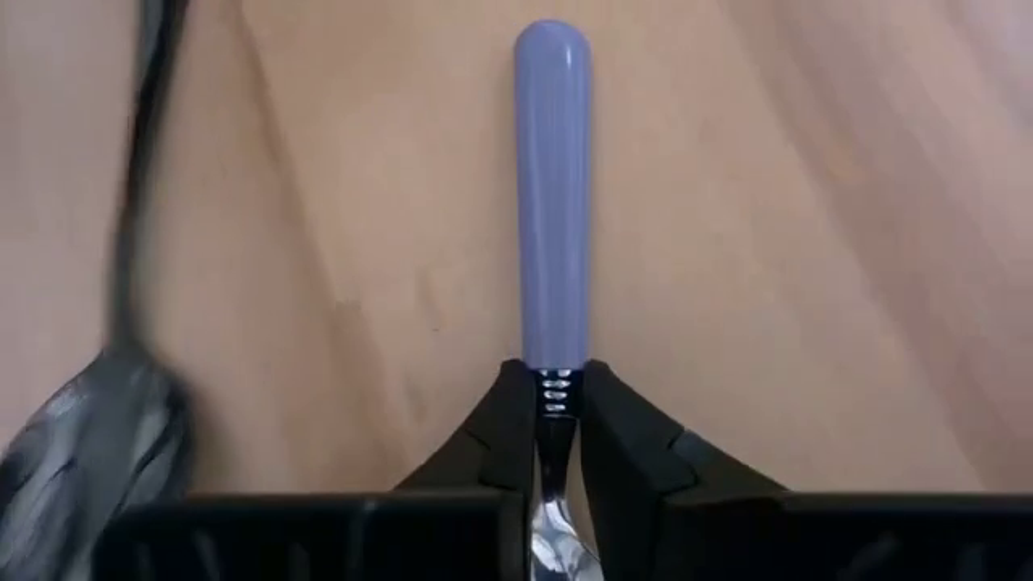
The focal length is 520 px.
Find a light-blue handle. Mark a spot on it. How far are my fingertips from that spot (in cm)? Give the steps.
Where the fingertips would meet: at (562, 382), depth: about 10.9 cm
Light-blue handle: at (554, 54), depth: about 11.5 cm
Ahead = object depth - fingertip depth = 11.5 - 10.9 = 0.6 cm
Right of the fingertips: about -0.1 cm
Down from the fingertips: about -7.1 cm
Straight-line distance = sqrt(ahead^2 + right^2 + down^2) = sqrt(0.6^2 + (-0.1)^2 + (-7.1)^2) = 7.1 cm
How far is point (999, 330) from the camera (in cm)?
10.5
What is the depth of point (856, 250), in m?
0.110
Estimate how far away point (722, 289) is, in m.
0.111
